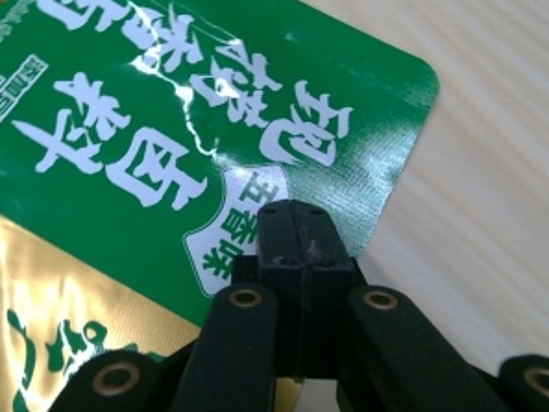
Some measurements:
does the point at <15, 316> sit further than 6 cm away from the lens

Yes

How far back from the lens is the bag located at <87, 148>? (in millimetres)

134 mm

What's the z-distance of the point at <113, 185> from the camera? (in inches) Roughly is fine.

5 in

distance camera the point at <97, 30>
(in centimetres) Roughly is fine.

14 cm

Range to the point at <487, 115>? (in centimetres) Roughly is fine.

16 cm

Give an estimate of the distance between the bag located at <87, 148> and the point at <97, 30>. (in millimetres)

47 mm

